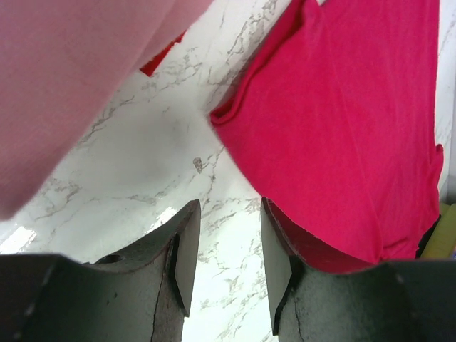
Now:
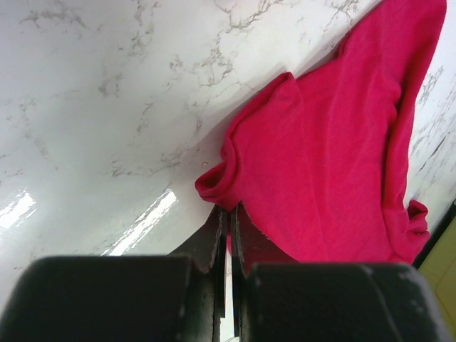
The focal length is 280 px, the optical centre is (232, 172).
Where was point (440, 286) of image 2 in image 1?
hidden
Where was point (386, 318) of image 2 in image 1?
on the gripper
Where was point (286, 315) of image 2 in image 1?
on the gripper
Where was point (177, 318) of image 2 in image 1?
on the gripper
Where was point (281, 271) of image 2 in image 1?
on the gripper
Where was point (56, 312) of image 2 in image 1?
on the gripper
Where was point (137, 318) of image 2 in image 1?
on the gripper
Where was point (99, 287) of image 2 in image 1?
on the gripper
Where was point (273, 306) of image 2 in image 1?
on the gripper
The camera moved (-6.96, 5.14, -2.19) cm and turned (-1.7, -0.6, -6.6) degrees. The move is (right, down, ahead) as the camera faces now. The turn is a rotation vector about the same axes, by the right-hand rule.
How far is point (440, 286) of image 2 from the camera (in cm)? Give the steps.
Same point in image 1: hidden, so can't triangulate
Depth by eye: about 59.6 cm
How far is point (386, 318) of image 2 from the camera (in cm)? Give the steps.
Same point in image 1: it moves with the camera, so can't triangulate
Depth by eye: about 2.9 cm
